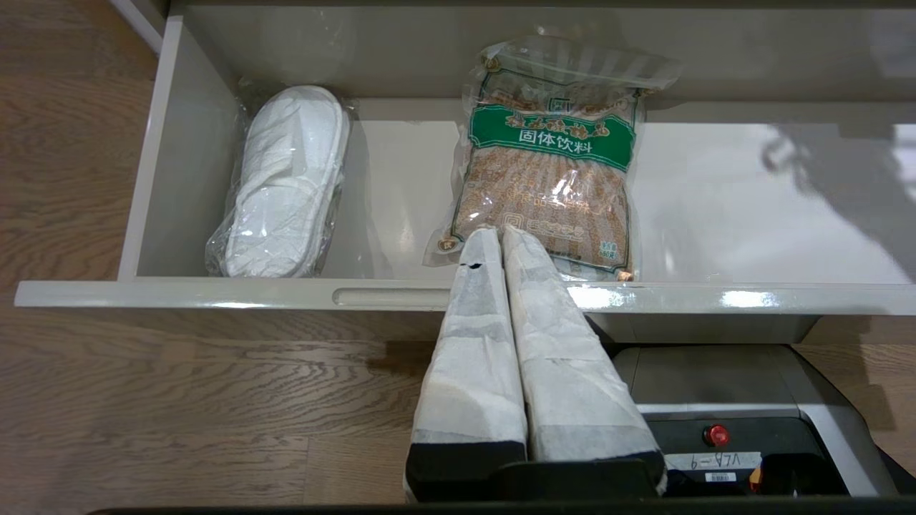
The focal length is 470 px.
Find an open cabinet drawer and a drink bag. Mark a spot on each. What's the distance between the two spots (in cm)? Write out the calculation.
Open cabinet drawer: at (215, 292), depth ≈ 32.1 cm
Drink bag: at (547, 158), depth ≈ 51.7 cm
Offset in the image plane ≈ 29.9 cm
Depth offset = 51.7 − 32.1 = 19.6 cm
Straight-line distance = √(offset in the image plane² + depth offset²) = √(29.9² + 19.6²) = 35.8 cm
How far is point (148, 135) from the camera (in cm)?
41.7
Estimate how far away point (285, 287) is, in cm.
32.0
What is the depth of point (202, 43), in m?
0.471
